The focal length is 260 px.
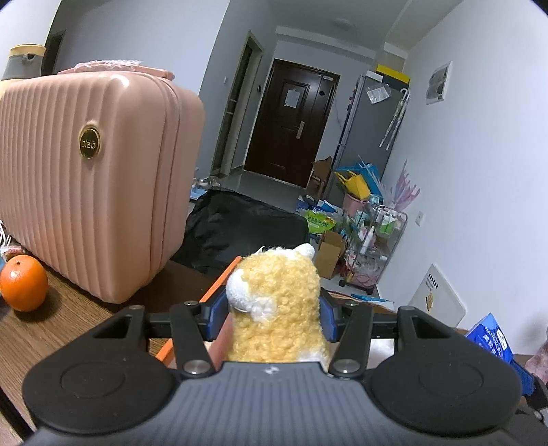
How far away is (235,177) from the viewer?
3.990 m

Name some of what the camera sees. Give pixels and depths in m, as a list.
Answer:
- yellow-and-white plush toy (279, 301): 0.119 m
- worktop (78, 315): 0.204 m

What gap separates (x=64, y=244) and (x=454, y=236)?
1364 millimetres

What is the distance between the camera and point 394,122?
90.72 inches

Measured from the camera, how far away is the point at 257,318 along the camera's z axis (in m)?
0.117

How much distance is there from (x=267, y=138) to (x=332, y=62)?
1796mm

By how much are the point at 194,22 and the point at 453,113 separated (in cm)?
239.3

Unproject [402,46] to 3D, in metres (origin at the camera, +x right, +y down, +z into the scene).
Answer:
(1.651, -2.324, 2.341)

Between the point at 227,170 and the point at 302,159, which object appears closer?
the point at 227,170

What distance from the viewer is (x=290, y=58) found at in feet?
12.045

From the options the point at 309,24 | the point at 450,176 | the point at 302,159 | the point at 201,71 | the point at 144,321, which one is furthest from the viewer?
the point at 302,159

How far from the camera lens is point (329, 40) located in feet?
10.660

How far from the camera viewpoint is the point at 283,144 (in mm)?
4282

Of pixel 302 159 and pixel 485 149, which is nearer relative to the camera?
pixel 485 149

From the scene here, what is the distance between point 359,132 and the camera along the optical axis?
242.0 cm

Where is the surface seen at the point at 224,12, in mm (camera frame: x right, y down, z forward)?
(-462, -2064, 1767)

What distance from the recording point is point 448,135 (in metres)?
1.261

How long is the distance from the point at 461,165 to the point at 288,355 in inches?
56.99
